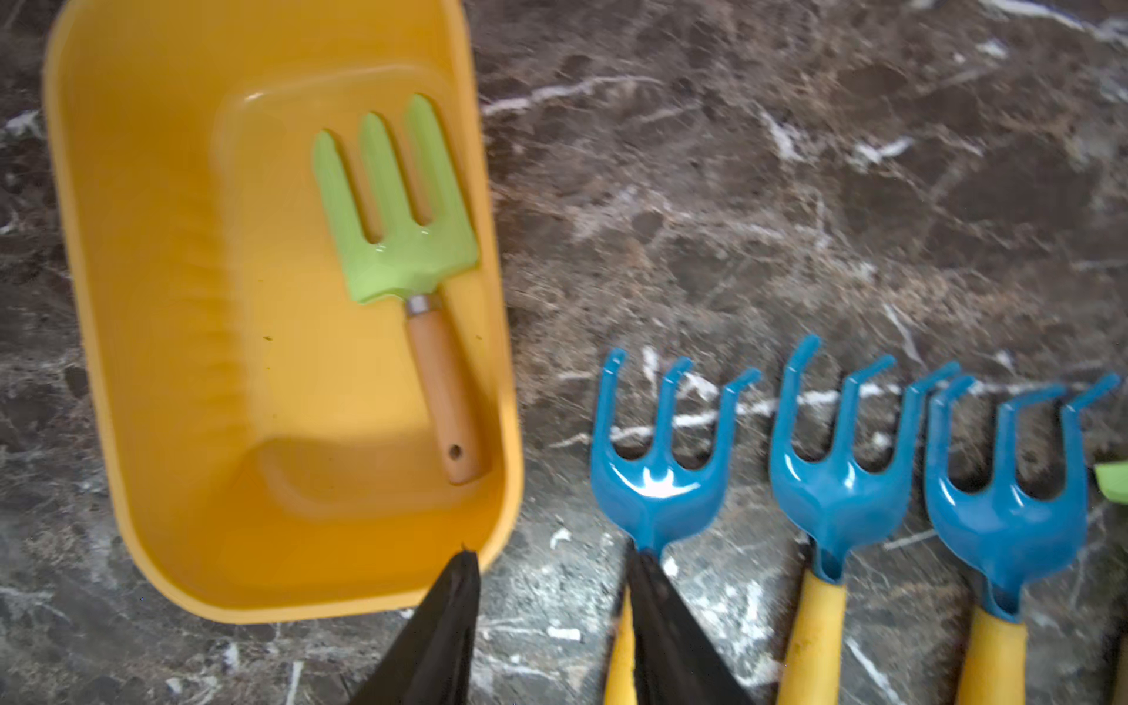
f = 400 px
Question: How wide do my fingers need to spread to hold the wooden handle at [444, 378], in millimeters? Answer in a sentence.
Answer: Width-wise, the wooden handle at [444, 378] comes in at 21 millimeters.

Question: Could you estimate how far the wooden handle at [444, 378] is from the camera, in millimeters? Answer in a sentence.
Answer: The wooden handle at [444, 378] has a depth from the camera of 187 millimeters.

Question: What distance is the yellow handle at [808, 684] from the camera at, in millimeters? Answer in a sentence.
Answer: From where the picture was taken, the yellow handle at [808, 684] is about 194 millimeters away.

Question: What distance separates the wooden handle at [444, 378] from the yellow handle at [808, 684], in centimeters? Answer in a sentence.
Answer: Going straight from the wooden handle at [444, 378] to the yellow handle at [808, 684] covers 22.7 centimeters.

